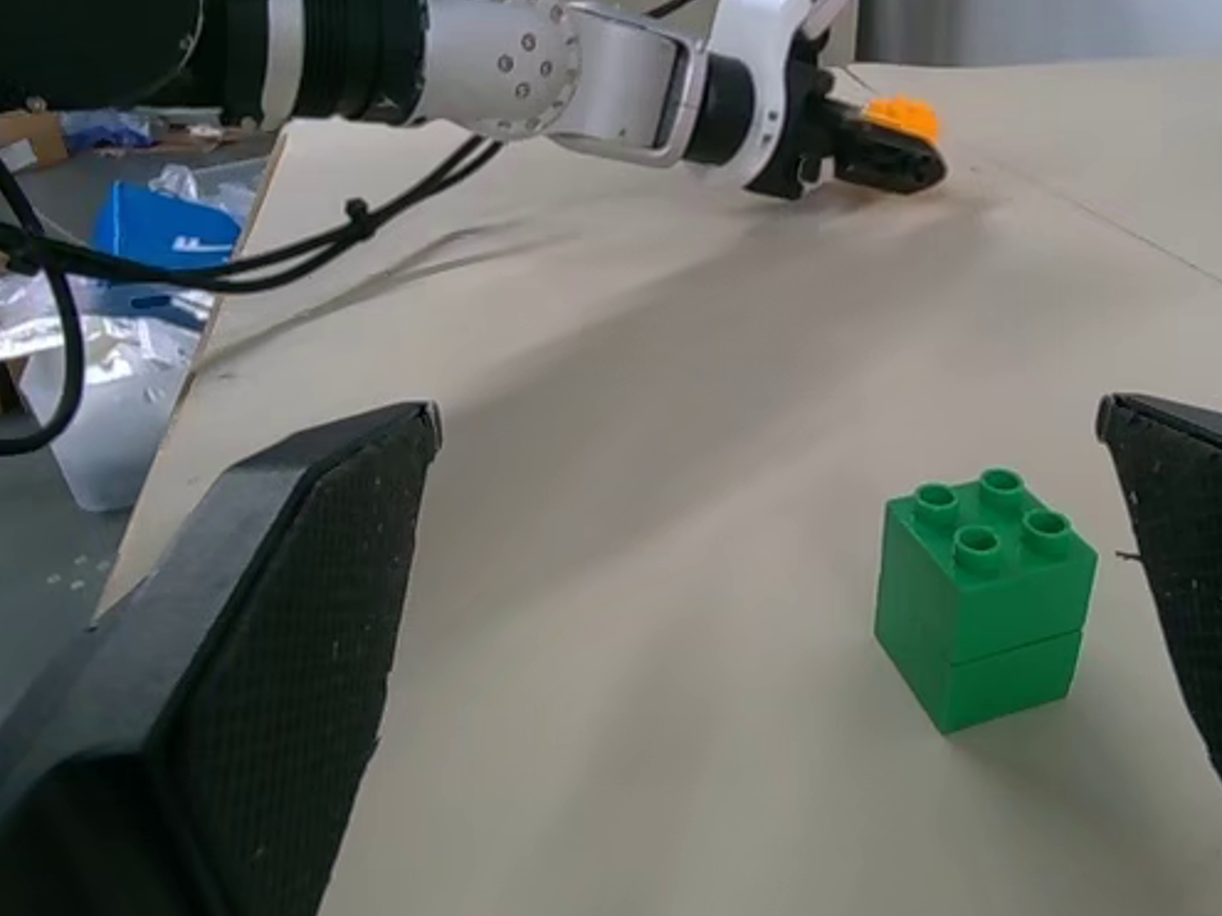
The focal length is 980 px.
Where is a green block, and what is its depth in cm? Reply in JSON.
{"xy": [986, 576], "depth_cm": 19.5}
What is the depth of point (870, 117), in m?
0.48
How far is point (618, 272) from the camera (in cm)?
41.4
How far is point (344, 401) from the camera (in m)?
0.32
